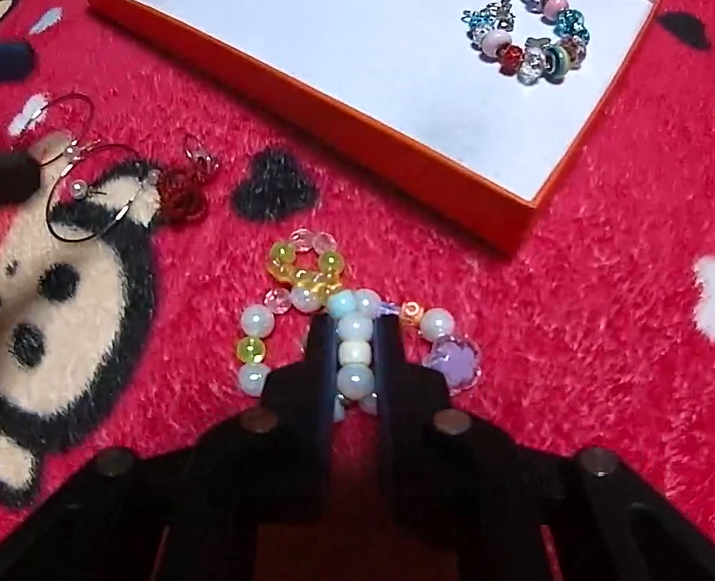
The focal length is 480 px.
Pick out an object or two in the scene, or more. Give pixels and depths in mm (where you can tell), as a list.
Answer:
- hoops (87,186)
- small red charm (183,194): 162 mm
- pastel bead bracelet (357,317)

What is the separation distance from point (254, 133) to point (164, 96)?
0.181 ft

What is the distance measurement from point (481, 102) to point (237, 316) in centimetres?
11.6

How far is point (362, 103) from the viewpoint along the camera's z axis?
16.9 cm

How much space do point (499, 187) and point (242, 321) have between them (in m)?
0.082

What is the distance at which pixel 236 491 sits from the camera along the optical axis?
0.235 feet

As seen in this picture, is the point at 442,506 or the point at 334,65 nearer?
the point at 442,506

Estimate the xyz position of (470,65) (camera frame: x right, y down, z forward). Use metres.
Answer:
(0.046, -0.089, 0.171)

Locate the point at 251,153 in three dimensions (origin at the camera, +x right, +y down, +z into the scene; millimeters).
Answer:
(-40, -50, 167)

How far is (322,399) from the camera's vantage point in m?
0.095

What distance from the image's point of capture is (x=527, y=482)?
0.069 metres

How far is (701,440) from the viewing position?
10.9 cm

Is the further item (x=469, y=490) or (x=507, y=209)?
(x=507, y=209)

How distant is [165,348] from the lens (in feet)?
0.454

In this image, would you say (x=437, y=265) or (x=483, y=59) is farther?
(x=483, y=59)

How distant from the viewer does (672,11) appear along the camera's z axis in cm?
18.1

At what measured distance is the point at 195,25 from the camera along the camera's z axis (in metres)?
0.205

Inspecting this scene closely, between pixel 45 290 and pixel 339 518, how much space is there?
0.431ft
